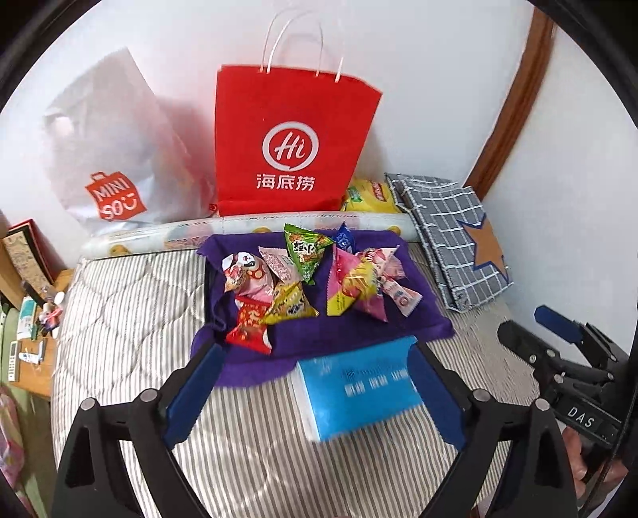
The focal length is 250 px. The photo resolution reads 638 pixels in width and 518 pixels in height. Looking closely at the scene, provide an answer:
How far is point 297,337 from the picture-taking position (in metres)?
0.31

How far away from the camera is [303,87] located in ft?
0.82

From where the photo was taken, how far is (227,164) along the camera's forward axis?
329mm

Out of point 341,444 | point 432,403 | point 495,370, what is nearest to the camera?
point 432,403

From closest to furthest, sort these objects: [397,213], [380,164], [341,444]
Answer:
[341,444] → [397,213] → [380,164]

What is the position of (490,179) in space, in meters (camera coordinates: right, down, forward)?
(0.518, -0.288, 0.546)

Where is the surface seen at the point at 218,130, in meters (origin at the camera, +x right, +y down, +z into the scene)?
(-0.135, -0.204, 0.277)

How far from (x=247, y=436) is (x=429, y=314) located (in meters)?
0.31

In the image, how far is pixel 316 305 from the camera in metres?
0.35

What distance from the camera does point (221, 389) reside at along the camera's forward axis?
0.831 feet

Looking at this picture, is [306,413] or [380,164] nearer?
[306,413]

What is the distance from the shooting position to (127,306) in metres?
0.28

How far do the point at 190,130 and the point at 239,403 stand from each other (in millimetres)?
438

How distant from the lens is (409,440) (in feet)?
0.81

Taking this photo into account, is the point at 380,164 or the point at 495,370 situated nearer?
the point at 495,370

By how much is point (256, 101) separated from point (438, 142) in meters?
0.46

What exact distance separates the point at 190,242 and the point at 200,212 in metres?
0.08

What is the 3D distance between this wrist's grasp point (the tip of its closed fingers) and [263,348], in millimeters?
173

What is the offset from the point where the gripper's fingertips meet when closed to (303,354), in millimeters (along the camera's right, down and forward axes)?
(-15, 64, 168)

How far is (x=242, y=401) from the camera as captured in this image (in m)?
0.25

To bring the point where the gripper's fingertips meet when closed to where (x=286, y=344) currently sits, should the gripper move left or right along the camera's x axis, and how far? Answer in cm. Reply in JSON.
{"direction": "left", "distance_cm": 3.7}

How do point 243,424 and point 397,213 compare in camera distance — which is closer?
point 243,424

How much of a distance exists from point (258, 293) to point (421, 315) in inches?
9.76

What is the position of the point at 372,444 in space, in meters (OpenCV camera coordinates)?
(0.069, 0.206, 0.241)

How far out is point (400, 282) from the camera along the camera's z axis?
1.289 feet

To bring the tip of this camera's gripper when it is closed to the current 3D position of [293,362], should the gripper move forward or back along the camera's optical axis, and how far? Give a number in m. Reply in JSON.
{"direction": "forward", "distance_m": 0.132}

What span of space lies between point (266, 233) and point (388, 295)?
0.699ft
